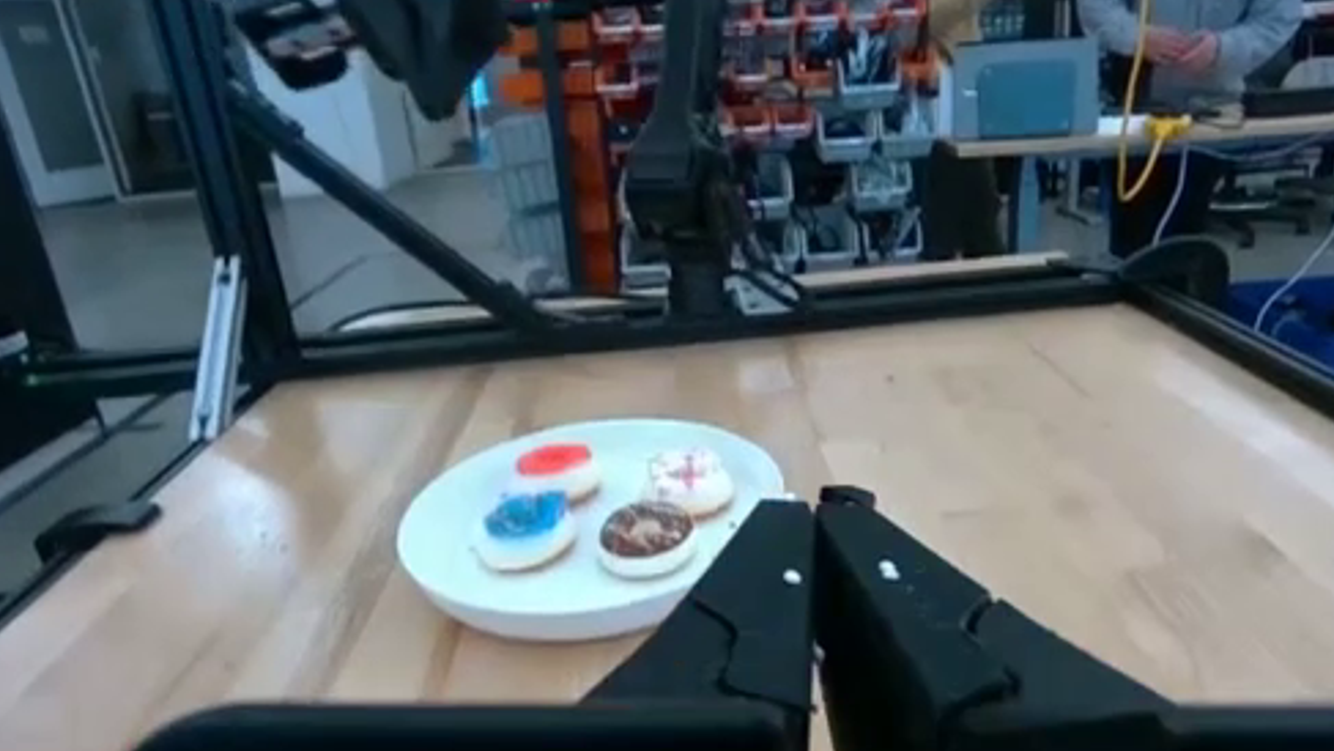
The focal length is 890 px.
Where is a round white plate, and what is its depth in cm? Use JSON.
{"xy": [562, 601], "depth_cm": 40.6}
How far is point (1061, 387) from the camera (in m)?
0.601
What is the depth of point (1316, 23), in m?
2.983
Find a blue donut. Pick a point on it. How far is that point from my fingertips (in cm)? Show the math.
Where the fingertips would meet: at (808, 518), depth ≈ 10.9 cm
Blue donut: at (527, 516), depth ≈ 43.9 cm
Forward = object depth − fingertip depth = 43.9 − 10.9 = 33.0 cm
Right of the fingertips ≈ -10.7 cm
Down from the fingertips ≈ 5.6 cm
Total distance = √(forward² + right² + down²) = √(33.0² + (-10.7)² + 5.6²) = 35.1 cm
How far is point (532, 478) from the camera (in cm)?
48.3
